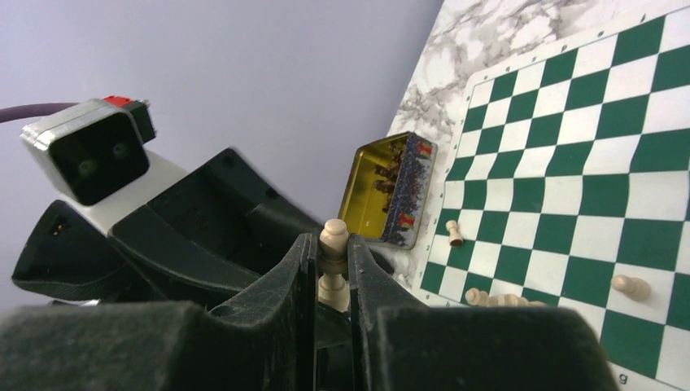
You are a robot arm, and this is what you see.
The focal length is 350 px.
camera depth of the point at (100, 219) - 18 centimeters
distance camera to the point at (591, 167) - 31 centimeters
range the point at (155, 118) to the point at (374, 298) - 65 centimeters
viewer distance to the point at (374, 298) - 8 centimeters
the point at (155, 118) distance from lens - 61 centimeters
camera depth of the point at (520, 328) - 3 centimeters
the point at (606, 205) z-depth - 30 centimeters
depth reading for the point at (343, 169) - 75 centimeters
